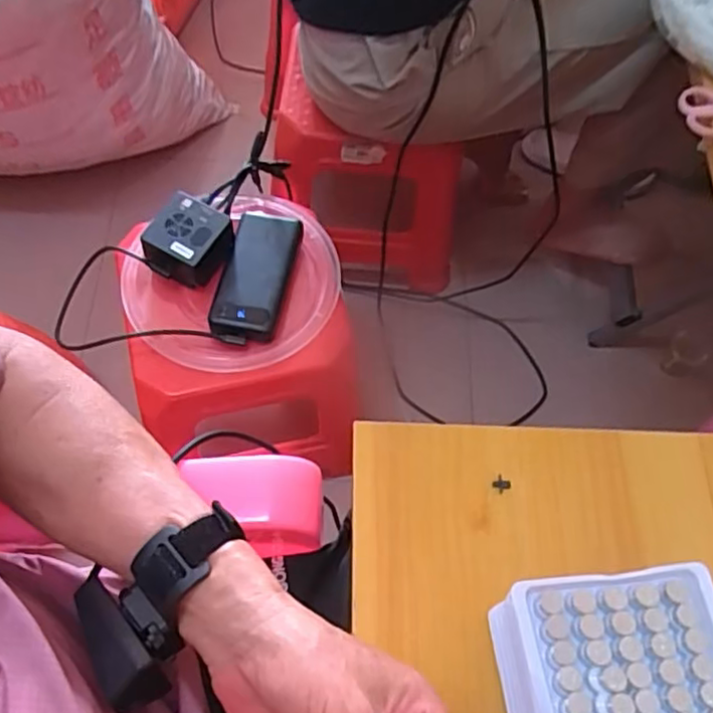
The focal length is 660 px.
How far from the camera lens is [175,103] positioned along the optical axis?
1.051 meters

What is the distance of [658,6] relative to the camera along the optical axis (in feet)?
1.943

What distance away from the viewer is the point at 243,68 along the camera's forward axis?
1137mm

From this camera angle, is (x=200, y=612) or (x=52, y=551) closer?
(x=200, y=612)

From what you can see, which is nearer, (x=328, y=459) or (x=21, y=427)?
(x=21, y=427)

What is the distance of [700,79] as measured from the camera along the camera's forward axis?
0.560 m

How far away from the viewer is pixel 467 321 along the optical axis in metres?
1.042

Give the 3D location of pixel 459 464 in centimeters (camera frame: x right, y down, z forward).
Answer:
(6.2, 6.7, 40.6)

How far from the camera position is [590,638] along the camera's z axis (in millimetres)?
307

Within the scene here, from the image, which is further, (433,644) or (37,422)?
(433,644)

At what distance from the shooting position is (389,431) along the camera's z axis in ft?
1.356

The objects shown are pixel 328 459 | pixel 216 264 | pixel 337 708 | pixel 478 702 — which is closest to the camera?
pixel 337 708

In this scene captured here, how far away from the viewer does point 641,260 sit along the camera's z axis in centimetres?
97.0

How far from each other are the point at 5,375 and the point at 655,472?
383mm

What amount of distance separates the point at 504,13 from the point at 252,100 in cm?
58.0

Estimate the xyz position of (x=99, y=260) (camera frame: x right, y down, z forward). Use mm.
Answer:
(-286, -104, 725)

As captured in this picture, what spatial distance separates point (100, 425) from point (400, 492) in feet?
0.592

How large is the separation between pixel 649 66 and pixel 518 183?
402mm

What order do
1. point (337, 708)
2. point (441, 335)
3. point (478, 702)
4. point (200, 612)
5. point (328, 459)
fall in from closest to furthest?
point (337, 708), point (200, 612), point (478, 702), point (328, 459), point (441, 335)

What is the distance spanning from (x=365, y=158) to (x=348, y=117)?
80 mm

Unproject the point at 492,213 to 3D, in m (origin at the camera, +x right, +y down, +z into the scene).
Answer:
(0.223, -0.233, 1.165)

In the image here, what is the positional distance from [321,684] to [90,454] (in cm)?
16.9

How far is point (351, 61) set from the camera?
0.700 metres
